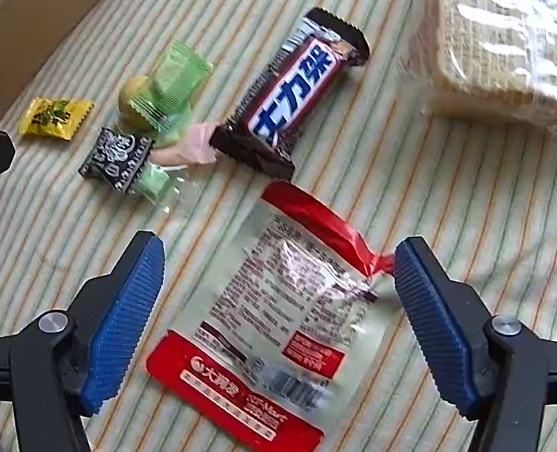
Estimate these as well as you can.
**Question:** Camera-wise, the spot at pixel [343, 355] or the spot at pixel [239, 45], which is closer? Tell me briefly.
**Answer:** the spot at pixel [343, 355]

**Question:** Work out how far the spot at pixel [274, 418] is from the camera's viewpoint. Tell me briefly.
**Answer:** Approximately 153 millimeters.

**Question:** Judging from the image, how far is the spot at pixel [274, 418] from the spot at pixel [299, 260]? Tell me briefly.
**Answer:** I'd say 65 millimeters.

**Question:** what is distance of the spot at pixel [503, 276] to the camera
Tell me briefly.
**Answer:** About 151 millimeters from the camera.

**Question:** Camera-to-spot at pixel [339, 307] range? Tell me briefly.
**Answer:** Its depth is about 149 millimeters.

